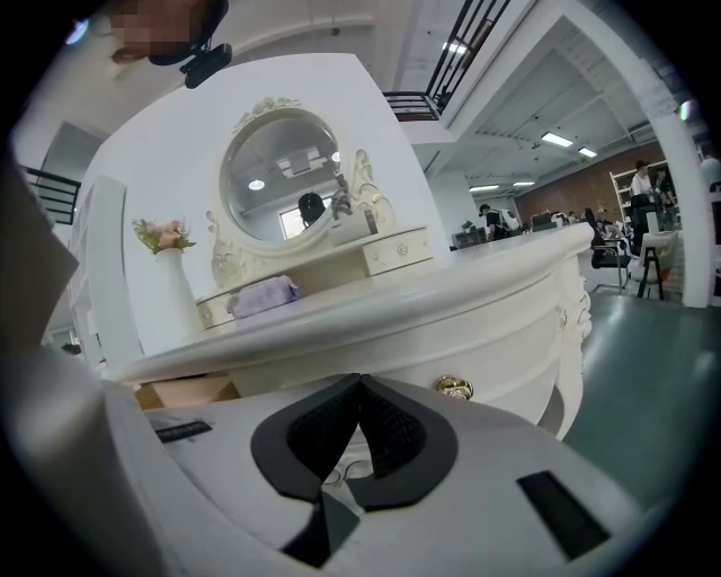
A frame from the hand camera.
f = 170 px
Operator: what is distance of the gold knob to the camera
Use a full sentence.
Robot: The gold knob lies at roughly 4.3 in from the camera.
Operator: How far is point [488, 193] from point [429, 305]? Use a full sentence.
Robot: Taking depth into account, point [488, 193] and point [429, 305] are 222.7 in apart.
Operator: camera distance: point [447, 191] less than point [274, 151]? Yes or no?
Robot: no
